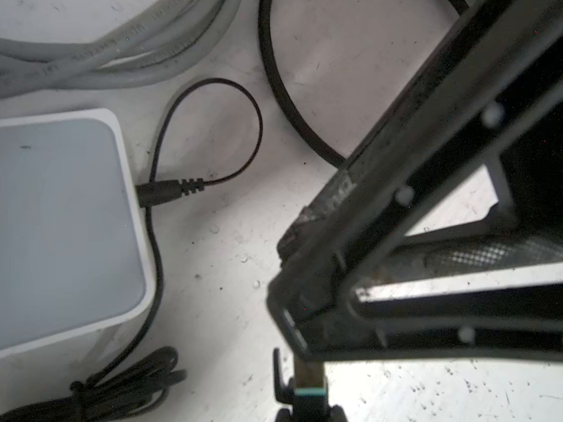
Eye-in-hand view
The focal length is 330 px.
How far does the plug at (308, 387) lie from the point of view of this shot? (Unit: meters) Answer in a sentence.
The distance from the camera to the plug at (308, 387) is 0.084 m.
Tell me if the spot at pixel (119, 206) is nearer to the camera than 0.06 m. True or false?
false
Quick one: the spot at pixel (96, 222) or the spot at pixel (227, 246), which is farther out from the camera? Answer in a sentence.
Seen from the camera, of the spot at pixel (227, 246) and the spot at pixel (96, 222) the further one is the spot at pixel (227, 246).
If you measured straight from the plug at (308, 387) to the spot at pixel (442, 4) with a ruler, what would you get? (Unit: meters) Answer in a sentence.
A string stretched from the plug at (308, 387) to the spot at pixel (442, 4) would measure 0.219 m.
Please tell me the depth of the spot at pixel (253, 197) as seen from the camera. (Unit: meters) Answer in a sentence.
The photo places the spot at pixel (253, 197) at a depth of 0.155 m.
camera distance: the spot at pixel (186, 189) less than the spot at pixel (467, 256)? True or false?
false
Say the depth of the spot at pixel (442, 4). (Unit: meters) Answer in a sentence.
The estimated depth of the spot at pixel (442, 4) from the camera is 0.203 m.
